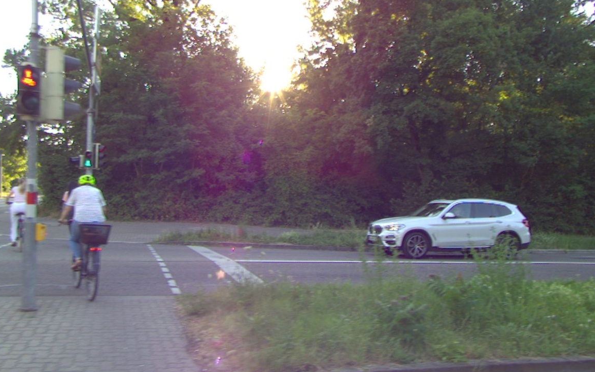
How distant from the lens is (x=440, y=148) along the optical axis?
23.8 metres

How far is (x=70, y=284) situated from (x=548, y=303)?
21.9 ft

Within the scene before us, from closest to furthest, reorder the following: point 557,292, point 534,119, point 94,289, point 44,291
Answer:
point 94,289 < point 44,291 < point 557,292 < point 534,119

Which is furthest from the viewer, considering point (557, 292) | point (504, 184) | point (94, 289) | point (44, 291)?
point (504, 184)

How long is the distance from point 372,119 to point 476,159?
586 centimetres

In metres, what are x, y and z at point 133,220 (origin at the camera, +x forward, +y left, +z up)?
(21.83, 7.28, -1.45)

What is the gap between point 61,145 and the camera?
2766 centimetres

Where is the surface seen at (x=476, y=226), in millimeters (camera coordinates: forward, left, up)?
(14851, -4986, -1121)

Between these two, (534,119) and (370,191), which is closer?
(534,119)

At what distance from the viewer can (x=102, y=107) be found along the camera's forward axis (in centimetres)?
2252

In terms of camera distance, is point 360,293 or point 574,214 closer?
point 360,293

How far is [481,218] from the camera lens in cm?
1491

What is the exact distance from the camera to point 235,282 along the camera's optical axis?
6.20 meters

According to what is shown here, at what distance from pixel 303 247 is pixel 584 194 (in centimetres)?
1769

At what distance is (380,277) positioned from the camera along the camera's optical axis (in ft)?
24.3

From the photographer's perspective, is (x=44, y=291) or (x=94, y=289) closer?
(x=94, y=289)

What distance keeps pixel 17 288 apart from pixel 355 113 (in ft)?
55.8

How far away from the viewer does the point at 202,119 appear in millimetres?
22219

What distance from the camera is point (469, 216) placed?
14.8 metres

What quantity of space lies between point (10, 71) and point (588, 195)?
93.0 feet

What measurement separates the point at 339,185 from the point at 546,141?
9.43 m

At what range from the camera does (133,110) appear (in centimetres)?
2143

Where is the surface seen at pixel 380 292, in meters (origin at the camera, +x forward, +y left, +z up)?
(6.65, -1.06, -1.33)
